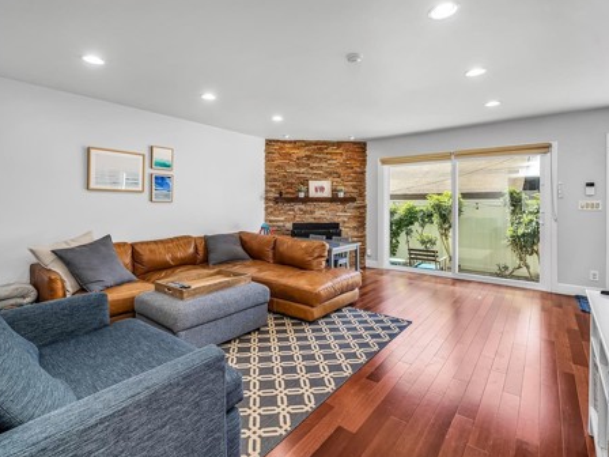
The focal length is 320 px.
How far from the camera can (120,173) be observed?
350 cm

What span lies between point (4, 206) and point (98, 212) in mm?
792

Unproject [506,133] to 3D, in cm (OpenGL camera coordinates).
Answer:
(275, 133, -447)

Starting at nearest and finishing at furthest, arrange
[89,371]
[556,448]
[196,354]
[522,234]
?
[196,354], [89,371], [556,448], [522,234]

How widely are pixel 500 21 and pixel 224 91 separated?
91.3 inches

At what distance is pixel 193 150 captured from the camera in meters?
4.29

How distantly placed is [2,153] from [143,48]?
177 cm

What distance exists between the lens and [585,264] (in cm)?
417

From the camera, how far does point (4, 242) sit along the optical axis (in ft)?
9.03

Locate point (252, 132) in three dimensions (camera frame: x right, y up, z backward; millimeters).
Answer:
(-861, 1540, -4890)

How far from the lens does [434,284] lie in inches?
184

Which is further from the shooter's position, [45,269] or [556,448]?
[45,269]

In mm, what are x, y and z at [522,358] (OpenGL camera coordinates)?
(1647, -976, -2610)

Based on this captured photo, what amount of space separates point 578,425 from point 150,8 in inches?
131

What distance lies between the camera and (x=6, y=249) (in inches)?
109

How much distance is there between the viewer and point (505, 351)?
2.71 metres

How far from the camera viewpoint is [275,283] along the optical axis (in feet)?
10.8

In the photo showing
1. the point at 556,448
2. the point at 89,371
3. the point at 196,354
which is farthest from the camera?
the point at 556,448

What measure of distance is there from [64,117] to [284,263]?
114 inches

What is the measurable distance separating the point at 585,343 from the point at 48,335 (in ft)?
12.9

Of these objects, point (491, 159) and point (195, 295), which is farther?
point (491, 159)

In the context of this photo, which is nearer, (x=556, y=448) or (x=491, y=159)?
(x=556, y=448)

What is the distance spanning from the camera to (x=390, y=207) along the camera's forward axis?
570cm
